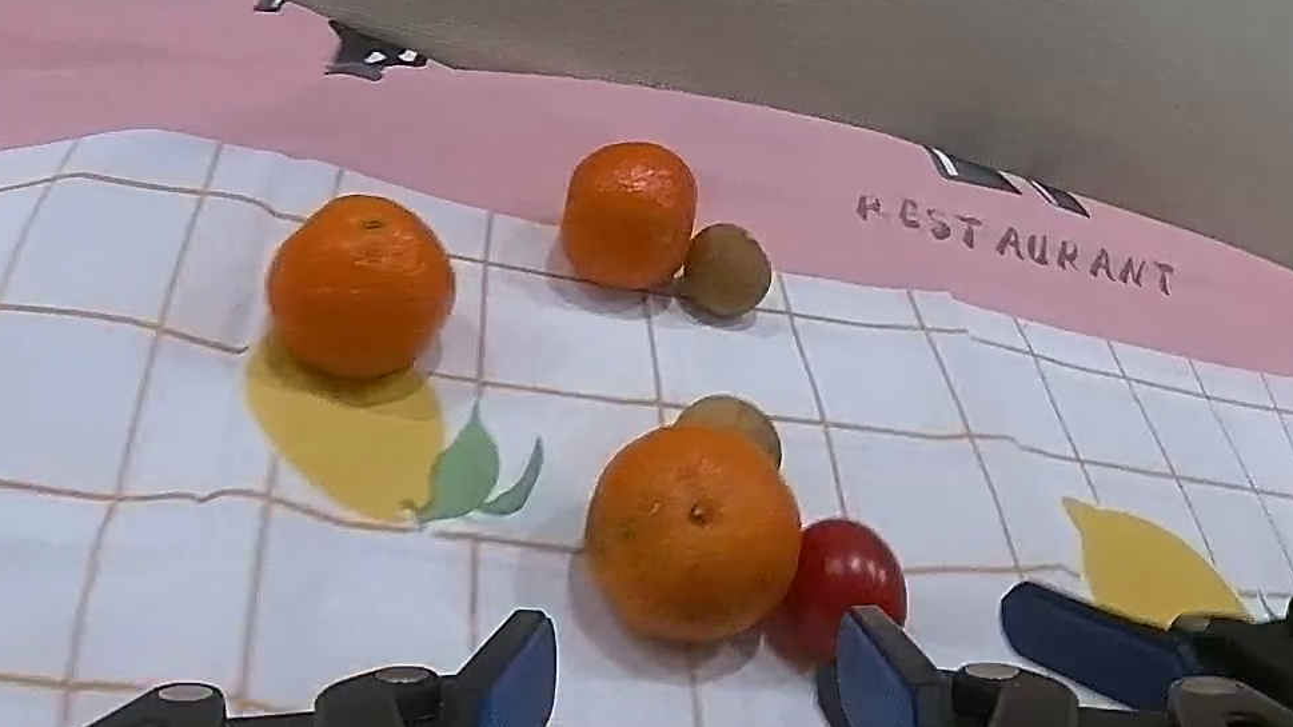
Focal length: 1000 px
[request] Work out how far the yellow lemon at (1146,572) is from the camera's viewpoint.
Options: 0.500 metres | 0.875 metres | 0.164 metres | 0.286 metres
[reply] 0.286 metres
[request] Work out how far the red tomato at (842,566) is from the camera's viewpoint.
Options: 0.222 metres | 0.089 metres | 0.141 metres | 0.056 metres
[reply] 0.222 metres
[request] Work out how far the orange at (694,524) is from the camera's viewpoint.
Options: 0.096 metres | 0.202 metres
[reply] 0.202 metres
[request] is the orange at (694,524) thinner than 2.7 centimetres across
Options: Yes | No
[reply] No
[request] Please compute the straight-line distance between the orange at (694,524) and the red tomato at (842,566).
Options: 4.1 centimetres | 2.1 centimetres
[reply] 4.1 centimetres
